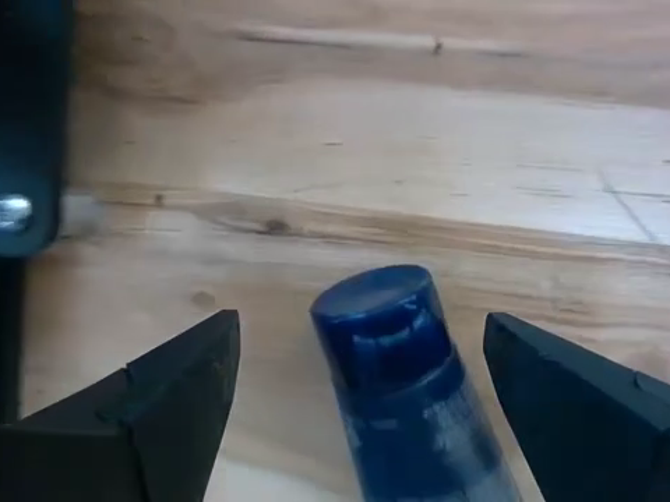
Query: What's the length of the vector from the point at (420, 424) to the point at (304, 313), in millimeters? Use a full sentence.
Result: Measured in 3D, the distance from the point at (420, 424) to the point at (304, 313) is 45 millimeters.
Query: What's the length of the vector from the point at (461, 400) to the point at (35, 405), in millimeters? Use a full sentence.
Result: Measured in 3D, the distance from the point at (461, 400) to the point at (35, 405) is 130 millimeters.
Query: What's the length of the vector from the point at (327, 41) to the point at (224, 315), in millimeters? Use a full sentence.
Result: Measured in 3D, the distance from the point at (327, 41) to the point at (224, 315) is 74 millimeters.
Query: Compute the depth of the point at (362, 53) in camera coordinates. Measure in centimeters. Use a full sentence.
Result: The z-distance from the camera to the point at (362, 53) is 11.7 centimeters.
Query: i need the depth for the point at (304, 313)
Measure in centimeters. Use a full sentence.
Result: The distance from the camera to the point at (304, 313) is 13.0 centimeters.
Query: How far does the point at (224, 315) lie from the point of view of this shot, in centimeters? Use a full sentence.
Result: The point at (224, 315) lies at roughly 9.9 centimeters from the camera.
